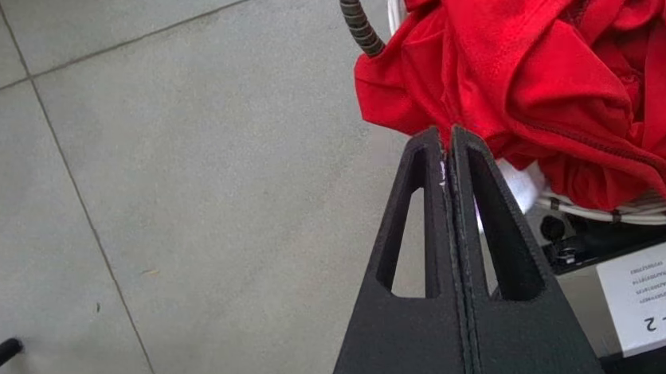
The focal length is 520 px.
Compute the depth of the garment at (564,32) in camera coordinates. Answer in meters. 0.243 meters
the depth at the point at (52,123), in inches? 29.6 inches
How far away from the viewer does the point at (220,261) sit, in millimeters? 761 millimeters
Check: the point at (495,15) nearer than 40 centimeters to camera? yes
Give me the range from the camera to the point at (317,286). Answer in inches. 29.5 inches
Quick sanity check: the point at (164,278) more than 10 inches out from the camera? yes
